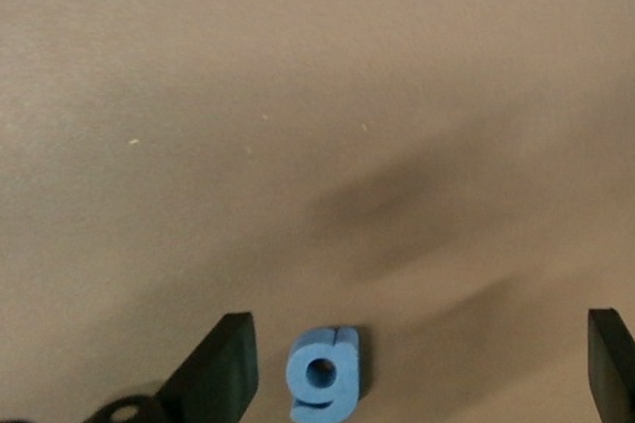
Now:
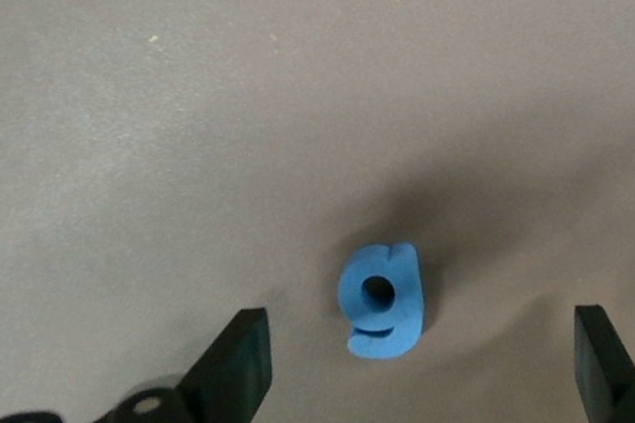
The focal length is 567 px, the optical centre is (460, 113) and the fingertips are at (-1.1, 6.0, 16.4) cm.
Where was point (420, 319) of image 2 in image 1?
[357, 394]
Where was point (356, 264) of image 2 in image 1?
[305, 348]
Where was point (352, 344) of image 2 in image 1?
[294, 414]
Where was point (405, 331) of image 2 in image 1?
[343, 403]
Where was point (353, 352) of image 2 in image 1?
[296, 420]
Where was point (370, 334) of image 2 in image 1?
[311, 406]
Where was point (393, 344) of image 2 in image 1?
[332, 414]
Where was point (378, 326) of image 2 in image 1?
[320, 399]
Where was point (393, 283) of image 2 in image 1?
[335, 364]
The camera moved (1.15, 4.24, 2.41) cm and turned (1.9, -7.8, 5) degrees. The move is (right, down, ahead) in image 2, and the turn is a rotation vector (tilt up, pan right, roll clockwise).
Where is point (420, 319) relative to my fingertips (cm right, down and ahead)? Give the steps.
Same point in image 1: (357, 394)
Lens distortion: small
Without the rotation = (357, 394) rotated by (-1.9, 7.8, -5) degrees = (460, 419)
Shift in y = 419 - 319 = 100 px
Pixels from centre = 419 - 113 = 306 px
Depth = (focal length × move down - pixels from centre × move ahead) / shift = (567 × 4.24 - 306 × 2.41) / 100 = (2404.08 - 737.46) / 100 = 1666.62 / 100 = 16.7 cm
Right of the camera = (x - centre x) × depth / focal length = (420 - 460) × 16.7 / 567 = -1.2 cm
Down from the camera = (y - centre y) × depth / focal length = (319 - 113) × 16.7 / 567 = 6.1 cm
From the fingertips = (right, down, depth) - fingertips = (-1.2, 6.1, 16.7) - (-1.1, 6.0, 16.4) = (-0.1, 0.1, 0.3) cm
If I closed now, would that point be between the fingertips? yes
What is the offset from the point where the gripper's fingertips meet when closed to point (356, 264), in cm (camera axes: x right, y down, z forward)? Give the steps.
Same point in image 1: (305, 348)
Lens distortion: small
Without the rotation = (305, 348) rotated by (-1.9, 7.8, -5) degrees = (405, 373)
Shift in y = 373 - 264 = 109 px
Pixels from centre = 373 - 113 = 260 px
Depth = (focal length × move down - pixels from centre × move ahead) / shift = (567 × 4.24 - 260 × 2.41) / 109 = (2404.08 - 626.6) / 109 = 1777.48 / 109 = 16.3 cm
Right of the camera = (x - centre x) × depth / focal length = (356 - 460) × 16.3 / 567 = -3.0 cm
Down from the camera = (y - centre y) × depth / focal length = (264 - 113) × 16.3 / 567 = 4.3 cm
From the fingertips = (right, down, depth) - fingertips = (-3.0, 4.3, 16.3) - (-1.1, 6.0, 16.4) = (-1.9, -1.7, -0.1) cm
If I closed now, would that point be between the fingertips? maybe
